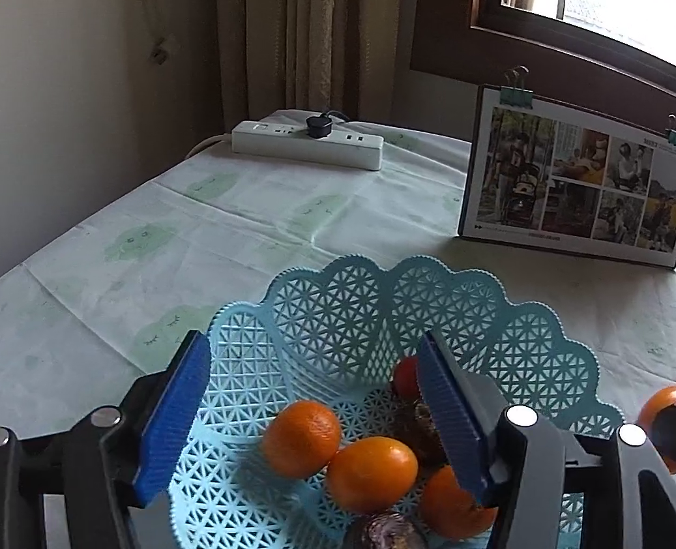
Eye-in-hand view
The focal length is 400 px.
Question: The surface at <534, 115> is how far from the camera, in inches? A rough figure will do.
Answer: 12 in

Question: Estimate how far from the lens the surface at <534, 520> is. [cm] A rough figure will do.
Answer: 5 cm

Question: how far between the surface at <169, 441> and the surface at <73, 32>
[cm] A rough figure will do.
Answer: 67 cm

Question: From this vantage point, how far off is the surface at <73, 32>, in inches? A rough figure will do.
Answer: 17 in

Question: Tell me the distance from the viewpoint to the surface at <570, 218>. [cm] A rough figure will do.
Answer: 35 cm

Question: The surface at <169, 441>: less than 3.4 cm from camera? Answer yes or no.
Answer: No

